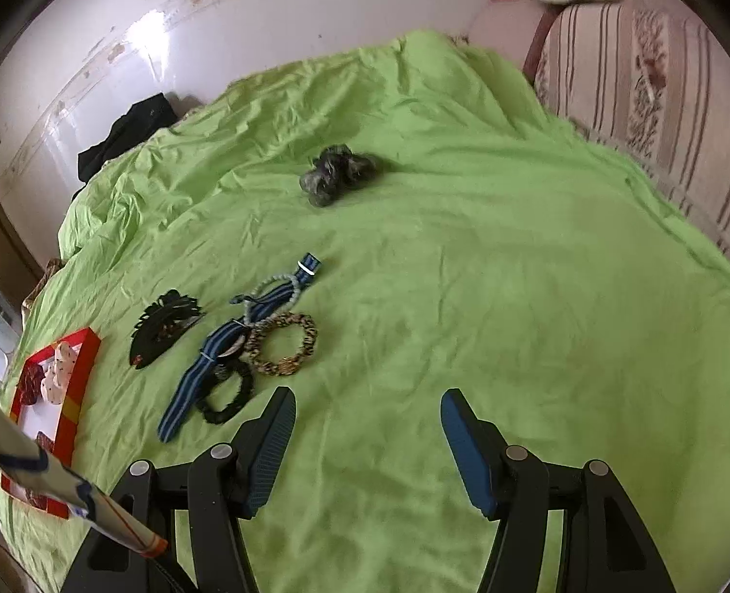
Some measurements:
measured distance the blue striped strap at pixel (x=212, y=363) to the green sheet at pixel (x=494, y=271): 25 cm
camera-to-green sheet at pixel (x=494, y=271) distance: 23 cm
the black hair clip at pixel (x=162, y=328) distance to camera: 25 cm
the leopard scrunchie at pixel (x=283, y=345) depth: 23 cm
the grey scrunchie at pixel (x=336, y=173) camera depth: 35 cm
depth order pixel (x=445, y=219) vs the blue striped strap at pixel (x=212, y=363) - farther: pixel (x=445, y=219)
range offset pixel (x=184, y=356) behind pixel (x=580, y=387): 9 cm
